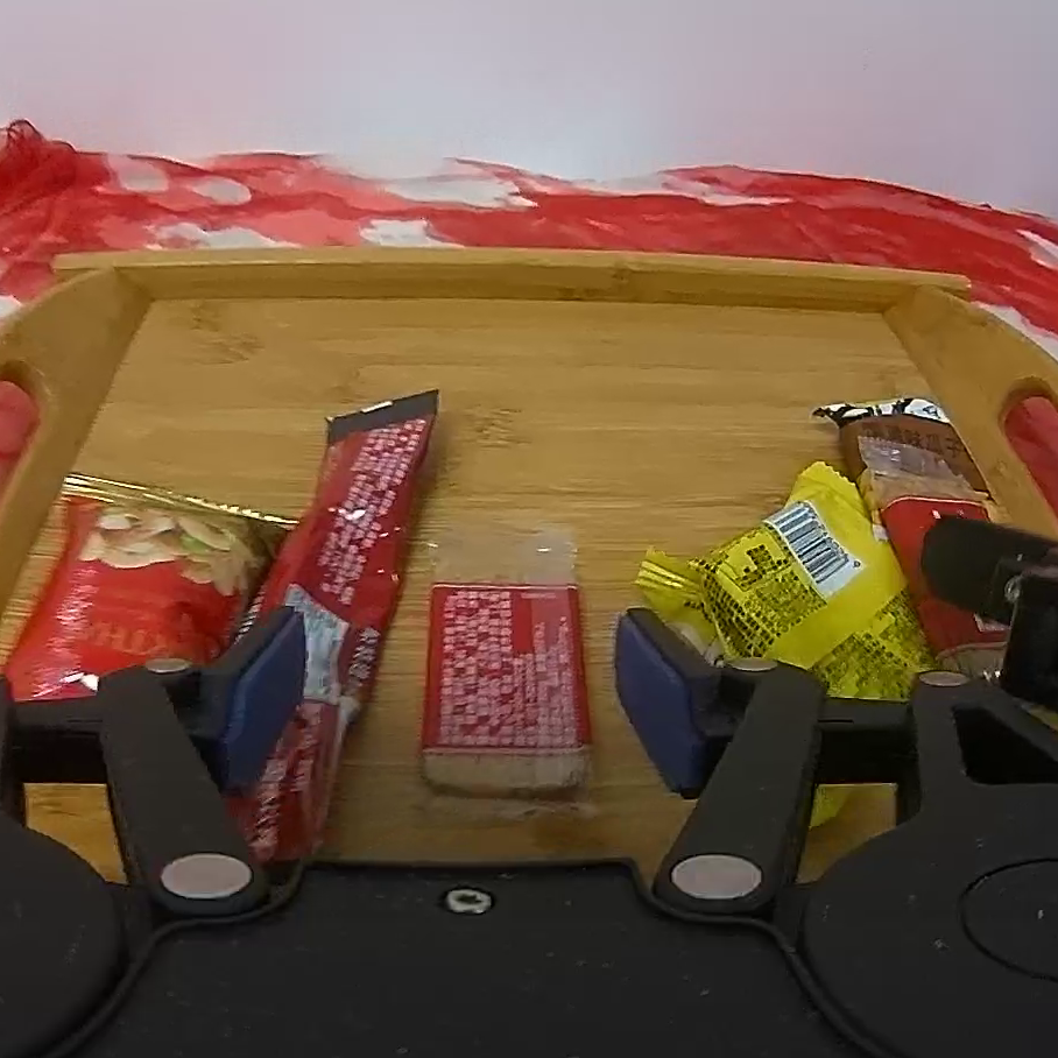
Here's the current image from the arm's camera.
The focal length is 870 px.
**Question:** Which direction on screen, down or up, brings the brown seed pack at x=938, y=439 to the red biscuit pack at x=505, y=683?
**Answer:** down

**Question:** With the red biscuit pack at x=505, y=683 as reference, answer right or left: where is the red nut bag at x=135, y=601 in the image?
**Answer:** left

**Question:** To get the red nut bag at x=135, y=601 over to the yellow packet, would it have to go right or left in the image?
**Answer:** right

